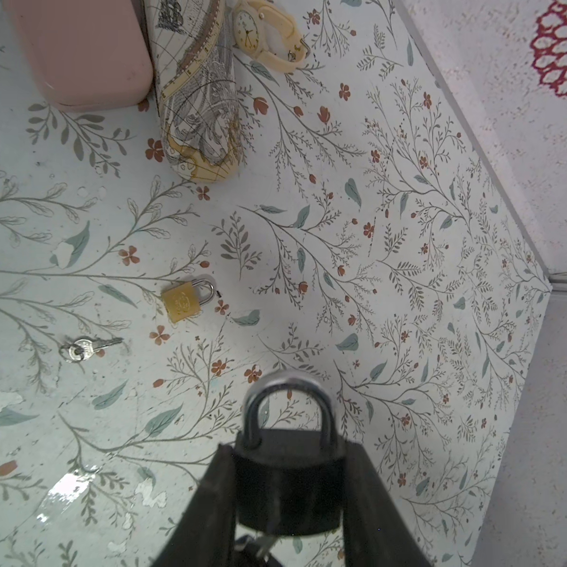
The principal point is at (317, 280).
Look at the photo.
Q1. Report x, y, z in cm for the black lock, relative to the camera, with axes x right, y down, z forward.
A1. (-0.1, 4.3, 8.0)

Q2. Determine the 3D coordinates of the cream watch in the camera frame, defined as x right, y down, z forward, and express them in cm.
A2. (-3.4, -19.5, 26.3)

